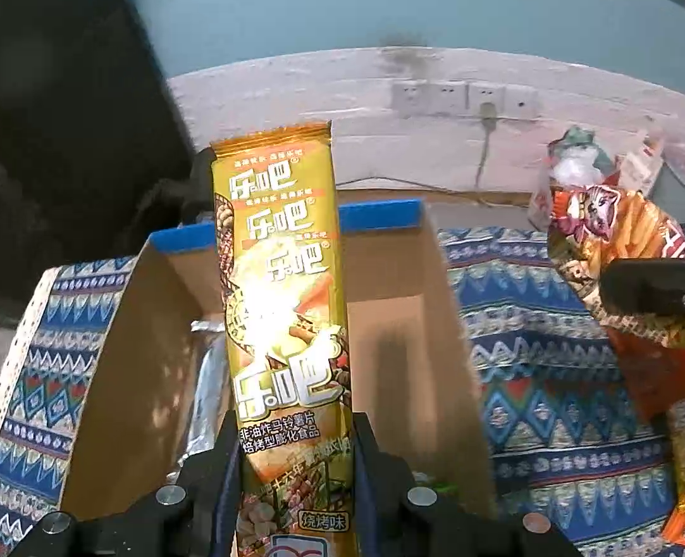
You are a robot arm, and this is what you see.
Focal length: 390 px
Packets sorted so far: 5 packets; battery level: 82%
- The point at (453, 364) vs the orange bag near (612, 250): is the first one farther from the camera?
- yes
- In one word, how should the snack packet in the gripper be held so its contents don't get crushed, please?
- Gently
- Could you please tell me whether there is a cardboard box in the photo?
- Yes, there is an open cardboard box.
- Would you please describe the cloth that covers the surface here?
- It is a mostly blue cloth with white geometric patterns.
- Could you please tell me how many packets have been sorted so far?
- 5 packets
